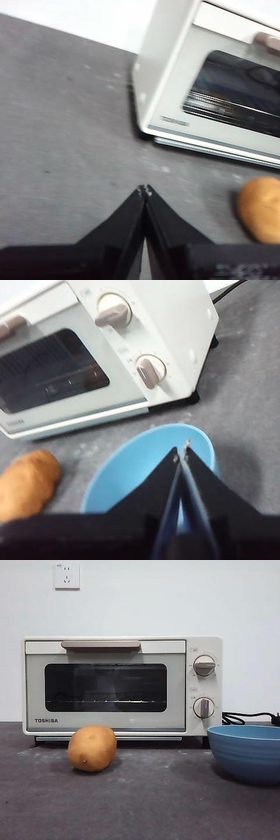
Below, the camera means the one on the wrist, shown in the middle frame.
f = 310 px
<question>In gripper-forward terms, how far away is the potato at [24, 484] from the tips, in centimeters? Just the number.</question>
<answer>18.2</answer>
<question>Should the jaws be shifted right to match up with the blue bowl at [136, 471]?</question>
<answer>no</answer>
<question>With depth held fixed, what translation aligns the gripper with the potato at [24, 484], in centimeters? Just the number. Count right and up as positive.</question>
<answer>(-18.1, -15.4)</answer>
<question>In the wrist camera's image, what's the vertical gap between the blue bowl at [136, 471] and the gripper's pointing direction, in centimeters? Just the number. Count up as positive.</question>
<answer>-10.7</answer>
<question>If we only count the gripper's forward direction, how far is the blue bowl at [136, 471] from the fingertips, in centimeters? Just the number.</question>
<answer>14.0</answer>
